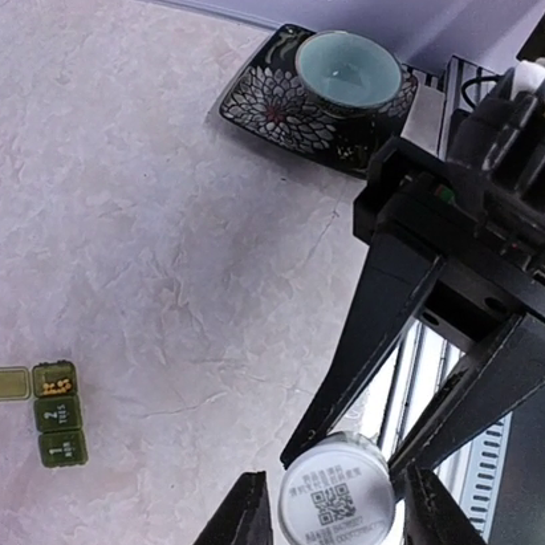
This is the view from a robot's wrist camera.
Query: Can you tell how far the white cap at (x=337, y=496) is from the camera (centimetres)?
Result: 9.3 cm
